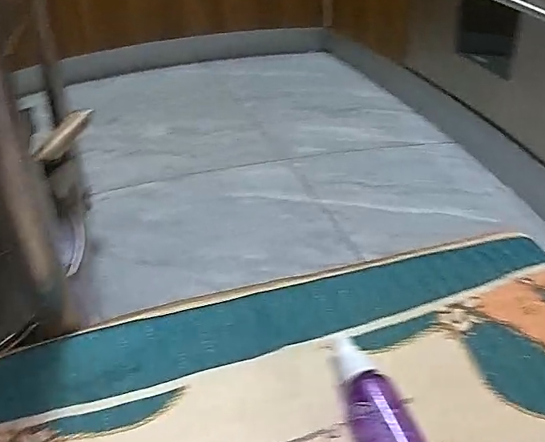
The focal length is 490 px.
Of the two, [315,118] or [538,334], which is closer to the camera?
[538,334]

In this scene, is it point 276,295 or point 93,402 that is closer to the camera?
point 93,402

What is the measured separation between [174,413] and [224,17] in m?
1.485

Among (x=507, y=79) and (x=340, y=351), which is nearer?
(x=340, y=351)

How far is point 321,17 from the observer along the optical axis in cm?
163.8

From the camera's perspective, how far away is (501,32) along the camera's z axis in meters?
0.902

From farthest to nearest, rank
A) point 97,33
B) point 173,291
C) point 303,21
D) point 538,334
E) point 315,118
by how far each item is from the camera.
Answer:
point 303,21, point 97,33, point 315,118, point 173,291, point 538,334

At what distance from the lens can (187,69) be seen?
5.015 feet

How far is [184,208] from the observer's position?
87.7cm

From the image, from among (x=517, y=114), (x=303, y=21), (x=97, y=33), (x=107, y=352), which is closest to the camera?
(x=107, y=352)

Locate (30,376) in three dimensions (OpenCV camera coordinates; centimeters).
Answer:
(-15.9, 9.8, 28.5)

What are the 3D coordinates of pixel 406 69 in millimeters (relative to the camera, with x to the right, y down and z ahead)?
(369, -427, 1282)

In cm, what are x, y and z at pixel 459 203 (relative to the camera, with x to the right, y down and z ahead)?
(36.7, -4.6, 92.7)

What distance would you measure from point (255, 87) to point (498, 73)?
0.687 m

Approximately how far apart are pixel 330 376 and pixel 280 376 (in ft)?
0.108

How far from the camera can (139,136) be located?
1.129 meters

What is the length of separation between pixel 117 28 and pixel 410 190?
1040 millimetres

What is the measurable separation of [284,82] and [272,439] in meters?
1.285

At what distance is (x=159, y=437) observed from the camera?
26.6 cm

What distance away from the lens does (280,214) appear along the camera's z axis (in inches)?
34.06

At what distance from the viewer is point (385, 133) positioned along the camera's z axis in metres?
1.164

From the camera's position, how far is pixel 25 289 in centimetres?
29.6

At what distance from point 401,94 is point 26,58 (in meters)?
1.119
